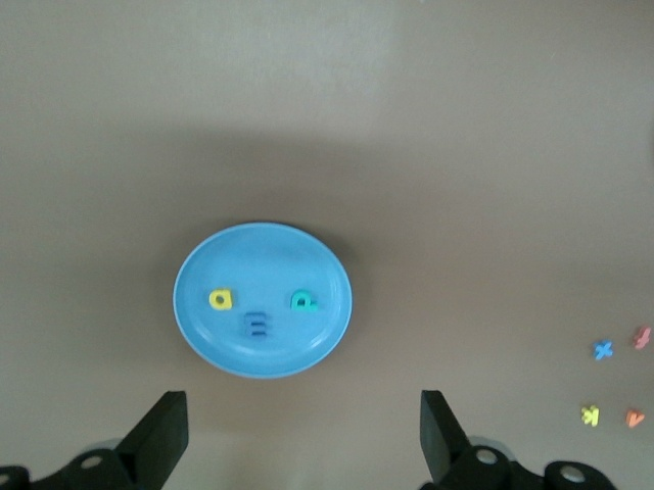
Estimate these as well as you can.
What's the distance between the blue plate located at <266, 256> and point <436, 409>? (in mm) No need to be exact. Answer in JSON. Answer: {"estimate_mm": 330}
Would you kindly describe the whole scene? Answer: A round blue plate with three small letter-shaped pieces on it sits on a plain greyish-beige surface. Four more small colourful pieces lie off to the right. Two black gripper fingers reach in from the bottom edge.
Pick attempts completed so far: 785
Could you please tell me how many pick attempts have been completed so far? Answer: So far, 785 pick attempts have been completed.
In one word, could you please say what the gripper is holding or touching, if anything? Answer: Nothing
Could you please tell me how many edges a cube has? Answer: Twelve edges
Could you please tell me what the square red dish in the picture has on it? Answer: The dish is actually round and blue, and it has three small letter-shaped pieces on it.
